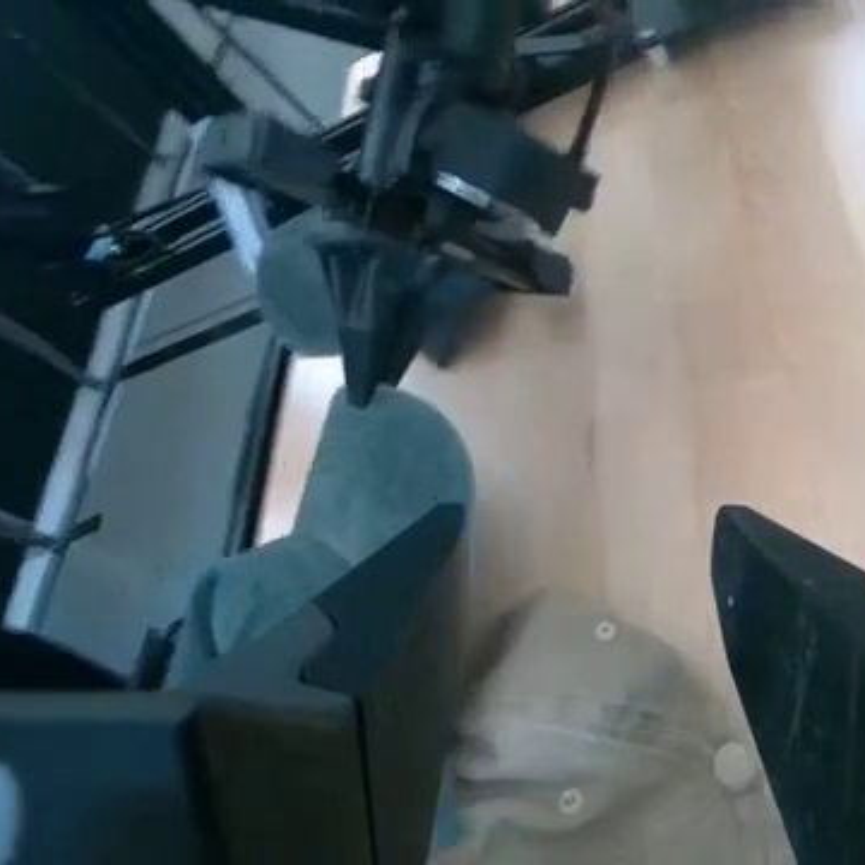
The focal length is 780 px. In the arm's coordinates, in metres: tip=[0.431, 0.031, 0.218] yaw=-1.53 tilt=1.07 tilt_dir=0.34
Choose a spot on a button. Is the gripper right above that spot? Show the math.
Button: pixel (736, 770)
Spot straight below the gripper: (854, 825)
Error right in the picture: about -0.031 m
Error up in the picture: about 0.016 m
Picture right, in the arm's axes = (cos(yaw), sin(yaw)) = (cos(-1.53), sin(-1.53)) = (0.041, -0.999)
Picture up, in the arm's axes = (-sin(yaw), cos(yaw)) = (0.999, 0.041)
Move = error right * picture right + error up * picture up = -0.031 * (0.041, -0.999) + 0.016 * (0.999, 0.041) = (0.015, 0.032) m
Goal = tip + move = (0.431, 0.031) + (0.015, 0.032) = (0.446, 0.063) m
Length of the move = sqrt(0.015^2 + 0.032^2) = 0.035 m
Lined up (within 0.02 m)? 0.035 >= 0.02, so no
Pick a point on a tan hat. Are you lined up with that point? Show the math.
Tan hat: pixel (601, 772)
Spot straight below the gripper: (854, 825)
Error right in the picture: about -0.075 m
Error up in the picture: about 0.017 m
Picture right, in the arm's axes = (cos(yaw), sin(yaw)) = (cos(-1.53), sin(-1.53)) = (0.041, -0.999)
Picture up, in the arm's axes = (-sin(yaw), cos(yaw)) = (0.999, 0.041)
Move = error right * picture right + error up * picture up = -0.075 * (0.041, -0.999) + 0.017 * (0.999, 0.041) = (0.014, 0.076) m
Goal = tip + move = (0.431, 0.031) + (0.014, 0.076) = (0.445, 0.107) m
Length of the move = sqrt(0.014^2 + 0.076^2) = 0.077 m
Lined up (within 0.02 m)? 0.077 >= 0.02, so no
